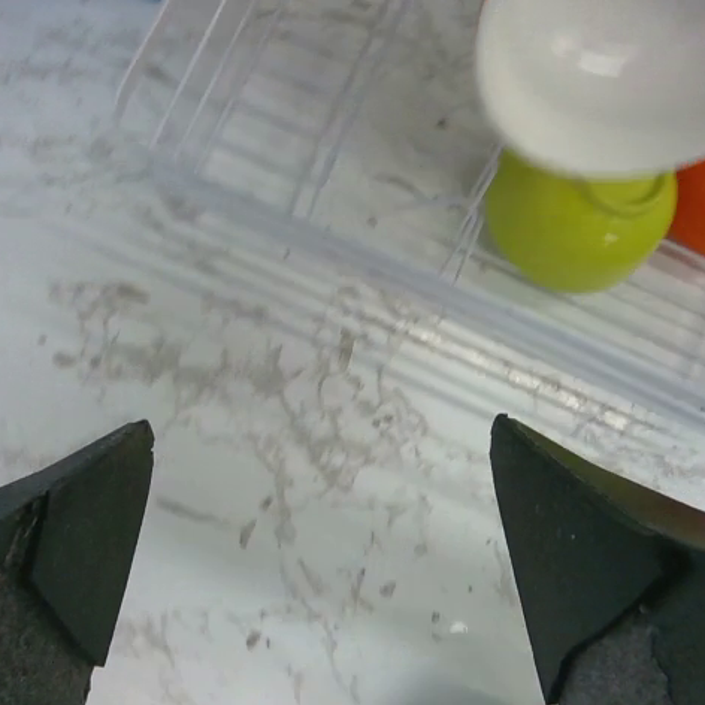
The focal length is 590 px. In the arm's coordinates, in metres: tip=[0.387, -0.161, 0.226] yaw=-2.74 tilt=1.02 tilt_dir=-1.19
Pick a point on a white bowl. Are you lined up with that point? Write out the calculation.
White bowl: pixel (617, 75)
Where the gripper would land if lowered vertically: (313, 441)
Offset right in the picture: about 0.115 m
Offset up in the picture: about 0.135 m
Picture right, in the arm's axes = (cos(yaw), sin(yaw)) = (cos(-2.74), sin(-2.74)) = (-0.920, -0.391)
Picture up, in the arm's axes = (-sin(yaw), cos(yaw)) = (0.391, -0.920)
Move = offset right * picture right + offset up * picture up = 0.115 * (-0.920, -0.391) + 0.135 * (0.391, -0.920) = (-0.053, -0.169) m
New position = tip + move = (0.387, -0.161) + (-0.053, -0.169) = (0.334, -0.330) m
Distance to move = sqrt((-0.053)^2 + (-0.169)^2) = 0.177 m
Lined up (within 0.02 m)? 0.177 >= 0.02, so no
